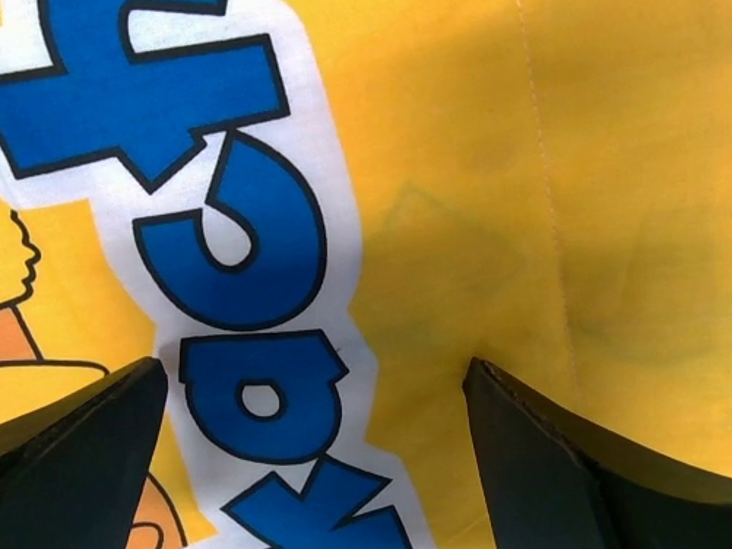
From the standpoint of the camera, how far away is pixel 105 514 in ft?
0.354

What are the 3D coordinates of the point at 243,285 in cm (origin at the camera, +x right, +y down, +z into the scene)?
(-3.0, 0.3, 13.9)

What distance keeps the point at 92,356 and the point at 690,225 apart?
15.0cm

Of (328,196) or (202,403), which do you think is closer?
(328,196)

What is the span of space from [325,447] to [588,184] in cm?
9.5

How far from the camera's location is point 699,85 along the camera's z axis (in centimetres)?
11.9

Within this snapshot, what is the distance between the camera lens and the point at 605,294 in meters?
0.136

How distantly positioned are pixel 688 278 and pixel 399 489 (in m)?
0.094

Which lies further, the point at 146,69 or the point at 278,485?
the point at 278,485

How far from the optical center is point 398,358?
14.6 centimetres

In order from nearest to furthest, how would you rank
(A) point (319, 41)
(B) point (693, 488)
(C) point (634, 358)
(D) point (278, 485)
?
(B) point (693, 488) < (A) point (319, 41) < (C) point (634, 358) < (D) point (278, 485)

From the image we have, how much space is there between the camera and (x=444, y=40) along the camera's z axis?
11.7cm

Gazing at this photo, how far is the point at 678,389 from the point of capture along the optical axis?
0.477 feet

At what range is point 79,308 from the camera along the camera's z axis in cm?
14.4

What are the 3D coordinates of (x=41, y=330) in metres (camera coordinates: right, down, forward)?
(-0.087, 0.015, 0.147)

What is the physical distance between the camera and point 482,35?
117 millimetres

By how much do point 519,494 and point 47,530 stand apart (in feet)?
0.276

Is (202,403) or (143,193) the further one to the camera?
(202,403)

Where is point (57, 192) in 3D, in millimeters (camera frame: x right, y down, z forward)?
(-72, -19, 132)

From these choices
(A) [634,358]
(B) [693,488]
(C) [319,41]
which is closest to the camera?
(B) [693,488]

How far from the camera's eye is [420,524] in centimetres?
16.8

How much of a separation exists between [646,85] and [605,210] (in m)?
0.026
